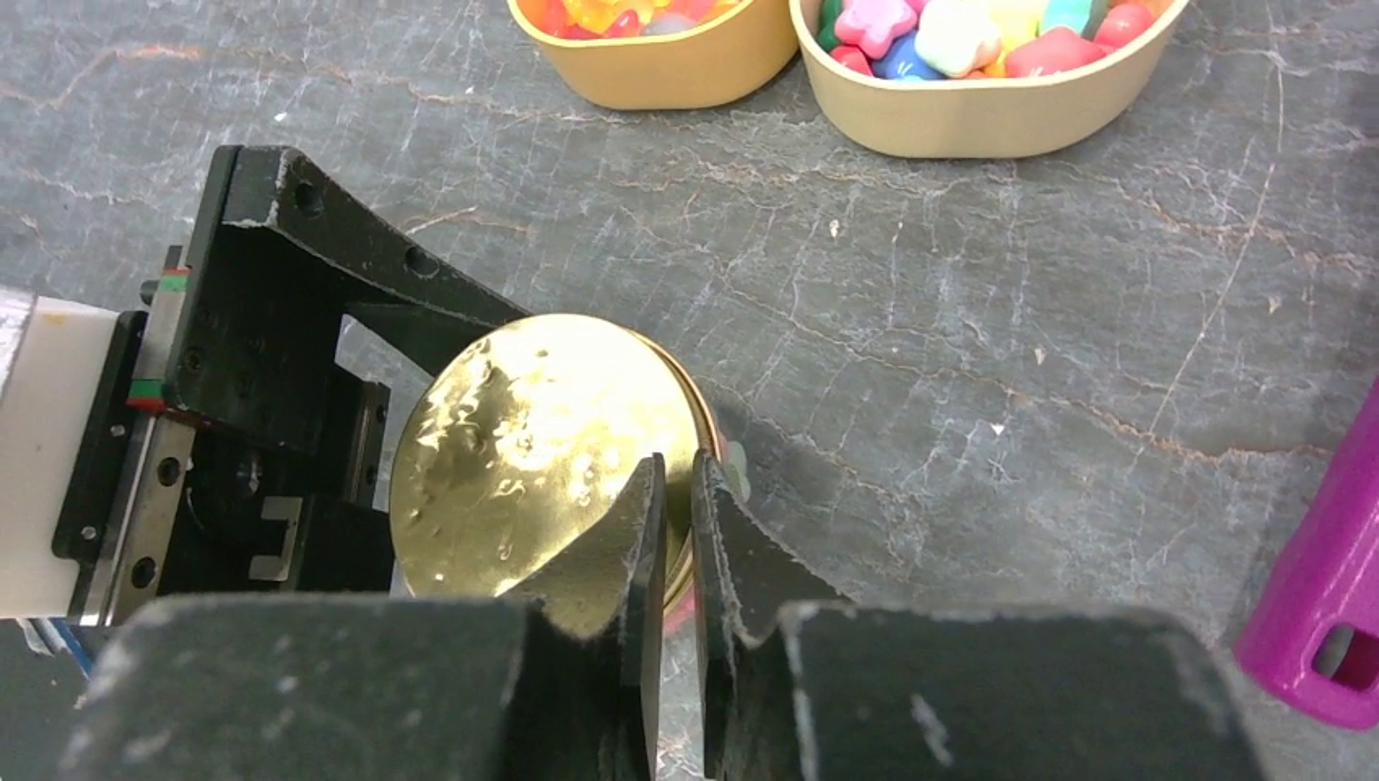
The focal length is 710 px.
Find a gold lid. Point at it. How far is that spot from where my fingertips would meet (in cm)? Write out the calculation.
Where the fingertips would meet: pixel (678, 472), depth ≈ 15.0 cm
Gold lid: pixel (558, 402), depth ≈ 16.4 cm
Forward = object depth − fingertip depth = 16.4 − 15.0 = 1.4 cm
Right of the fingertips ≈ -2.8 cm
Down from the fingertips ≈ -1.4 cm
Straight-line distance = √(forward² + right² + down²) = √(1.4² + (-2.8)² + (-1.4)²) = 3.4 cm
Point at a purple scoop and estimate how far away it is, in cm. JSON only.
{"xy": [1319, 602], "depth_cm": 14.6}
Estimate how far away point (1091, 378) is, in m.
0.192
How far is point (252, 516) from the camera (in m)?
0.167
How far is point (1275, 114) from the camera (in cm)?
19.3
